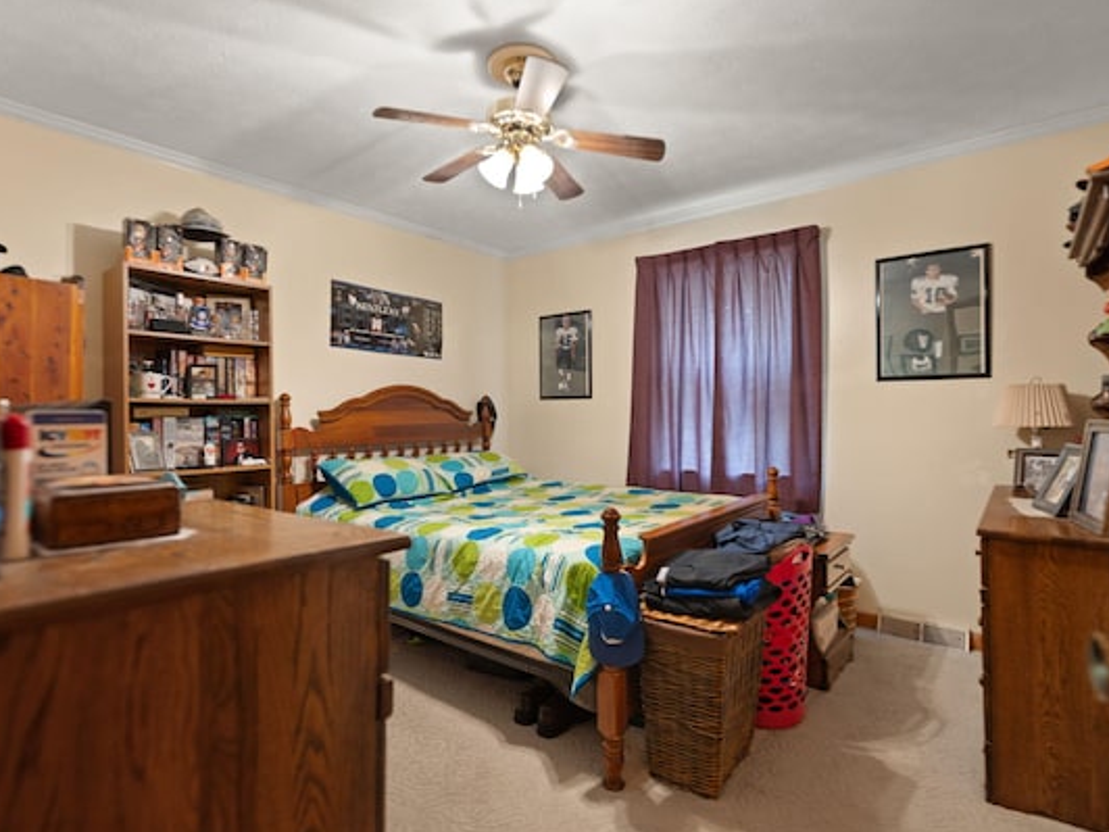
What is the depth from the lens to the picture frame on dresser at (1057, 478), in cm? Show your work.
Edges: (1080, 445), (1046, 513)
Real span across the line of sight ~ 27.3 cm
Span in the image = sqrt((1080 - 1046)**2 + (513 - 445)**2) = 76 px
Focal length ~ 600 px
Distance = focal length * real span / span in the image = 600 * 27.3 / 76 = 215.5 cm
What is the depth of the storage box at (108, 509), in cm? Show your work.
Edges: (32, 518), (182, 504)
Real span across the line of sight ~ 22.4 cm
Span in the image = sqrt((182 - 32)**2 + (518 - 504)**2) = 151 px
Distance = focal length * real span / span in the image = 600 * 22.4 / 151 = 89.0 cm
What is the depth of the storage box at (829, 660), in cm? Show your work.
Edges: (853, 631), (810, 687)
Real span across the line of sight ~ 31.5 cm
Span in the image = sqrt((853 - 810)**2 + (687 - 631)**2) = 71 px
Distance = focal length * real span / span in the image = 600 * 31.5 / 71 = 266.2 cm
